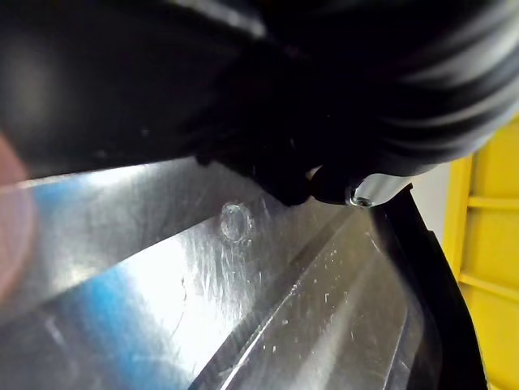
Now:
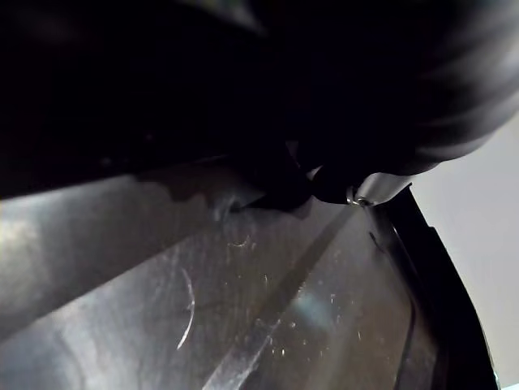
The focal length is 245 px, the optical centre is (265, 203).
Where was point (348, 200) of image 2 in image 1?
on the gripper
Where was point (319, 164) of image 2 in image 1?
on the gripper
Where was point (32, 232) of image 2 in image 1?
out of view
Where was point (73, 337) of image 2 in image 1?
out of view
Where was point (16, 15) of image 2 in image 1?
out of view
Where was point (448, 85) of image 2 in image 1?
on the gripper
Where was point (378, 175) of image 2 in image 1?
on the gripper
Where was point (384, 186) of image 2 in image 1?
on the gripper
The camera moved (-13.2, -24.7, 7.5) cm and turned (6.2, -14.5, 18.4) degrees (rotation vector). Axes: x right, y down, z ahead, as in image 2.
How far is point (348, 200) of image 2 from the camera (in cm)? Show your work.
In image 1: it moves with the camera, so can't triangulate
Depth by eye ≈ 9.8 cm
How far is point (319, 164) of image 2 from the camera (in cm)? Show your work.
In image 1: it moves with the camera, so can't triangulate
Depth by eye ≈ 9.1 cm
